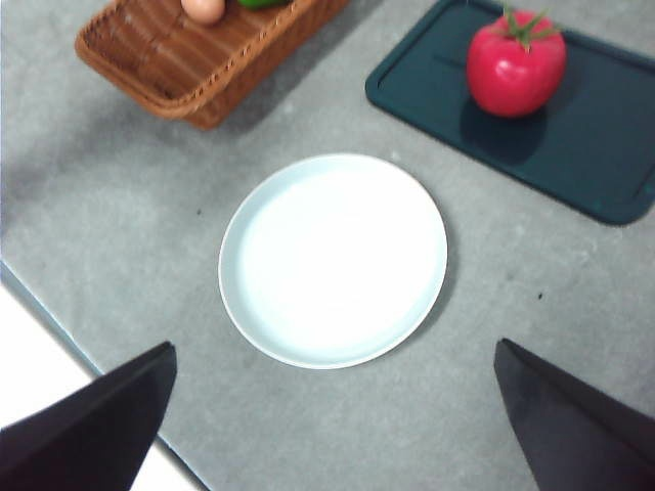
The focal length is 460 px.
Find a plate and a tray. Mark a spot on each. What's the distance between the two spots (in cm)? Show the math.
Plate: pixel (333, 259), depth: about 38.4 cm
Tray: pixel (594, 133), depth: about 38.9 cm
Difference across the image: about 24.3 cm
Depth difference = 38.9 - 38.4 = 0.5 cm
Total distance = sqrt(difference across the image^2 + depth difference^2) = sqrt(24.3^2 + 0.5^2) = 24.3 cm
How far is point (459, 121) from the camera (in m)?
0.42
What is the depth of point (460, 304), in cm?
35.3
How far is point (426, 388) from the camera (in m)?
0.33
